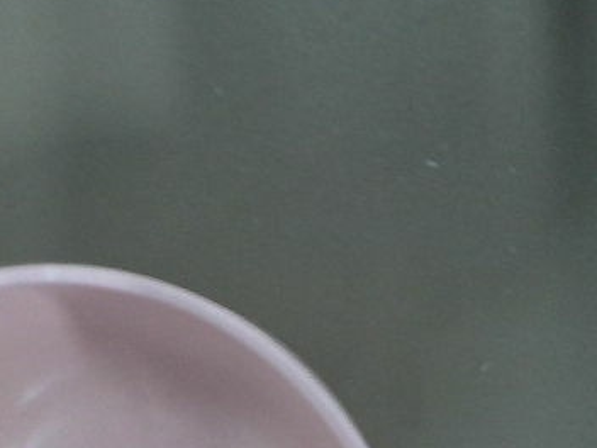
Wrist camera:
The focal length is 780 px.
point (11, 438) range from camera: 19.1 centimetres
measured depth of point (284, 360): 18.4 centimetres
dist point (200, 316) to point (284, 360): 2.2 centimetres
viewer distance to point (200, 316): 18.1 centimetres
